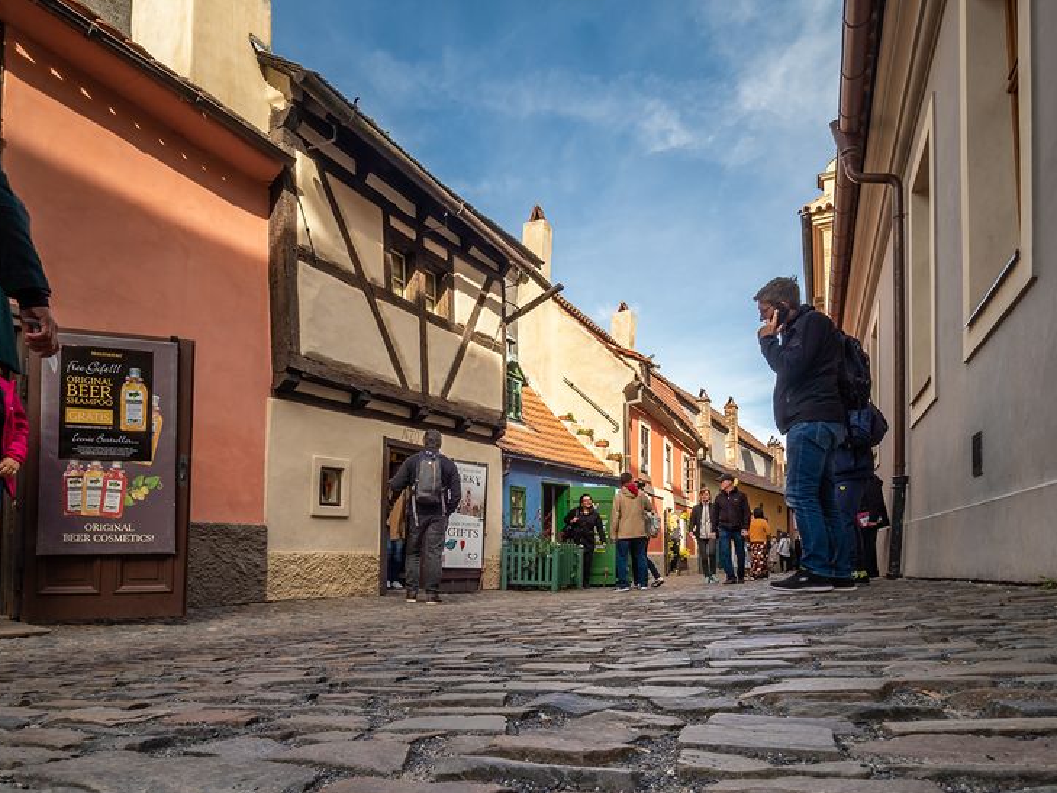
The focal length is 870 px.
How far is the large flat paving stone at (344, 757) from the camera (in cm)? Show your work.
Edge pixels: (280, 755), (405, 762)
Actual size ≈ 22.9 cm
Size in the image = √((405 − 280)² + (762 − 755)²) = 125 px
Distance = focal length × actual size ÷ size in the image = 870 × 22.9 ÷ 125 = 159.4 cm
